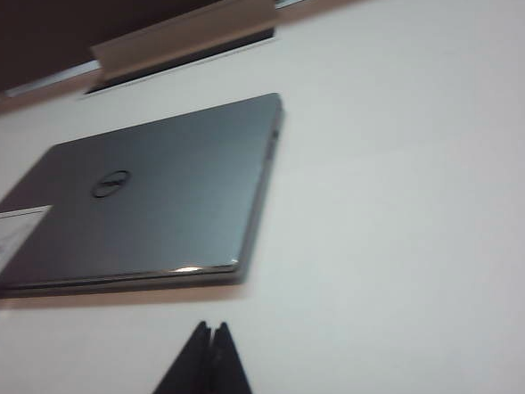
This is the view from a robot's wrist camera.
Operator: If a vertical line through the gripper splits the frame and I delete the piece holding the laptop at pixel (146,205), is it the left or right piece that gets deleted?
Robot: Left
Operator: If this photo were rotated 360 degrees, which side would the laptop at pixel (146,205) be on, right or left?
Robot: Left
